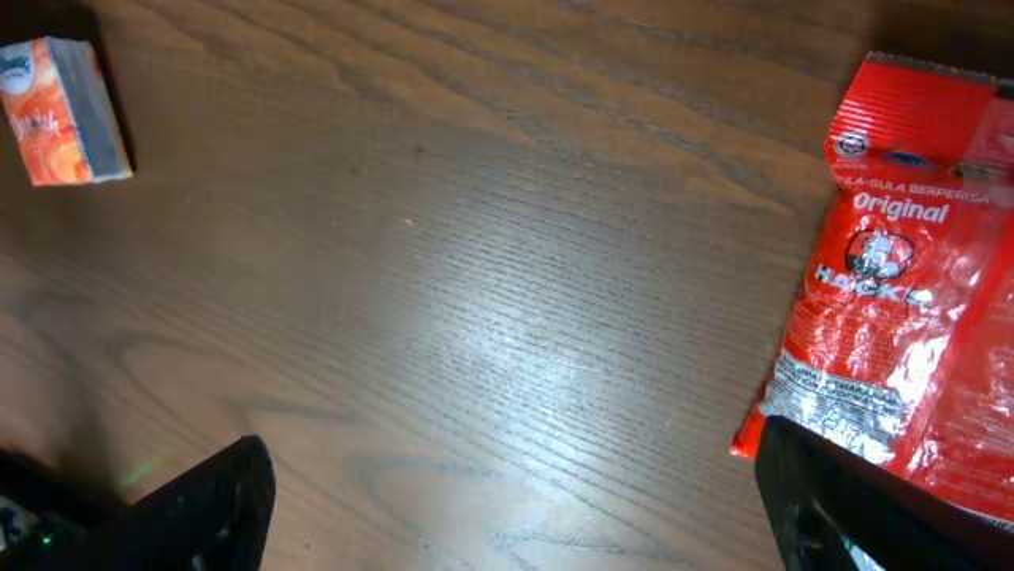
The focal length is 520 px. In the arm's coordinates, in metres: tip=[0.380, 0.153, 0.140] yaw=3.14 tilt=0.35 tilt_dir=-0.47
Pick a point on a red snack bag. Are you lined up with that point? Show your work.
Red snack bag: at (892, 379)
Going straight down, the gripper lands at: (607, 275)
Gap right in the image ≈ 0.103 m
Gap up in the image ≈ -0.020 m
Image right, in the arm's axes = (cos(yaw), sin(yaw)) = (cos(3.14), sin(3.14)) = (-1.000, 0.002)
Image up, in the arm's axes = (-sin(yaw), cos(yaw)) = (-0.002, -1.000)
Move = gap right × image right + gap up × image up = 0.103 × (-1.000, 0.002) + (-0.020) × (-0.002, -1.000) = (-0.103, 0.020) m
Target = tip + move = (0.380, 0.153) + (-0.103, 0.020) = (0.277, 0.173) m
Distance to move = √((-0.103)² + 0.020²) = 0.105 m
Lined up (within 0.02 m)? 0.105 ≥ 0.02, so no
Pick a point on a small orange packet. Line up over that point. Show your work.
Small orange packet: at (54, 95)
Going straight down, the gripper lands at: (607, 275)
Gap right in the image ≈ -0.288 m
Gap up in the image ≈ 0.081 m
Image right, in the arm's axes = (cos(yaw), sin(yaw)) = (cos(3.14), sin(3.14)) = (-1.000, 0.002)
Image up, in the arm's axes = (-sin(yaw), cos(yaw)) = (-0.002, -1.000)
Move = gap right × image right + gap up × image up = -0.288 × (-1.000, 0.002) + 0.081 × (-0.002, -1.000) = (0.288, -0.082) m
Target = tip + move = (0.380, 0.153) + (0.288, -0.082) = (0.668, 0.071) m
Distance to move = √(0.288² + (-0.082)²) = 0.299 m
Lined up to begin with (within 0.02 m)? 0.299 ≥ 0.02, so no
